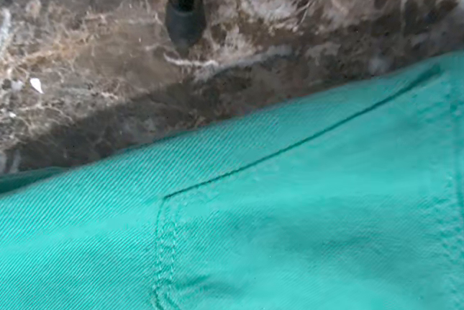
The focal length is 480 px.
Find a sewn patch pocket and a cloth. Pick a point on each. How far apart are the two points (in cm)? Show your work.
Sewn patch pocket: at (314, 282), depth ≈ 22.2 cm
Cloth: at (443, 279), depth ≈ 19.5 cm
Difference across the image ≈ 4.5 cm
Depth difference = 22.2 − 19.5 = 2.7 cm
Distance = √(difference across the image² + depth difference²) = √(4.5² + 2.7²) = 5.2 cm
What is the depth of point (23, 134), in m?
0.259
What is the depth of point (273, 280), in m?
0.228
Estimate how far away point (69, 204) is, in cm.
24.9
